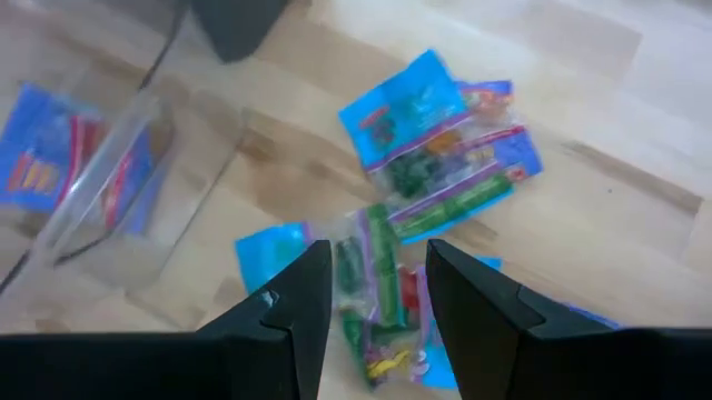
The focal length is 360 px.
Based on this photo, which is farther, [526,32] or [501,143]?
[526,32]

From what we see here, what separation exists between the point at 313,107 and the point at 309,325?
19.2cm

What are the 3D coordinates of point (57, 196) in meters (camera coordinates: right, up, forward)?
(-0.187, 0.001, 0.226)

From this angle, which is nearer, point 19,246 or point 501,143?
point 501,143

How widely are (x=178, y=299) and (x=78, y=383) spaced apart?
21.0cm

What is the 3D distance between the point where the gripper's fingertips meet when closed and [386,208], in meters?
0.113

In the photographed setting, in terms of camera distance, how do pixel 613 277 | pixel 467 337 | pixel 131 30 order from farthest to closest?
pixel 131 30, pixel 613 277, pixel 467 337

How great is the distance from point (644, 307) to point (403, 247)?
0.467 ft

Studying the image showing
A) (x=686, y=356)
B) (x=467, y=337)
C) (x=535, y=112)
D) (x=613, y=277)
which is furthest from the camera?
(x=535, y=112)

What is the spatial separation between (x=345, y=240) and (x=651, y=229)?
0.182 meters

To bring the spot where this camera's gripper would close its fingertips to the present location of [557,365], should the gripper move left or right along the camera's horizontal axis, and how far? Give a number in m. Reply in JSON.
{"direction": "right", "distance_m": 0.019}

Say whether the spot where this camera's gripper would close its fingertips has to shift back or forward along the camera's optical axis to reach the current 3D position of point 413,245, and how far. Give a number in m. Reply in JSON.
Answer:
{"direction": "forward", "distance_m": 0.104}

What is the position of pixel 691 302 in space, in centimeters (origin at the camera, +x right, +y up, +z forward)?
(19.2, -6.0, 20.5)

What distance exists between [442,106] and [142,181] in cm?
18.9

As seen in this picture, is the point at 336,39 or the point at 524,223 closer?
the point at 524,223

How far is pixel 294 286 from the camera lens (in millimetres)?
74

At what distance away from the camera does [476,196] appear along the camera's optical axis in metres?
0.208

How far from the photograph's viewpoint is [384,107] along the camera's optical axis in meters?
0.222

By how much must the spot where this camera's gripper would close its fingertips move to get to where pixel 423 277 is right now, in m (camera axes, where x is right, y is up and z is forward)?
(0.029, -0.027, 0.099)

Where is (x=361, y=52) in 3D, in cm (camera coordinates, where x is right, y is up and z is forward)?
(0.5, 9.9, 24.5)

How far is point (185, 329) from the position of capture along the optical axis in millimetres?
219

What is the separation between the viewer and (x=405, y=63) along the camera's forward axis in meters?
0.241

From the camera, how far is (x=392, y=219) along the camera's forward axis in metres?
0.219

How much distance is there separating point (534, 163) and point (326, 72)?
14.4cm

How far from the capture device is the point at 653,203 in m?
0.216

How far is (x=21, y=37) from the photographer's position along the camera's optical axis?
0.263 m

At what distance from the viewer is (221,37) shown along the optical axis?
0.251 m
